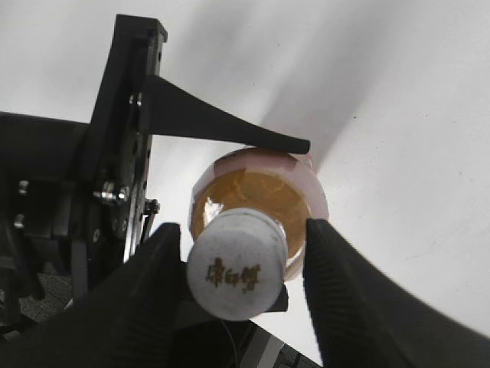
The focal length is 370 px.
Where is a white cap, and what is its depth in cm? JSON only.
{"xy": [239, 254], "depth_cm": 10.9}
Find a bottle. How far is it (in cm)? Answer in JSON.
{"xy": [256, 197], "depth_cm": 14.7}
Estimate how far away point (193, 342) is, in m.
0.448
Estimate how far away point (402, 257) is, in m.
0.312
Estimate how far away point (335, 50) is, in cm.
29.3
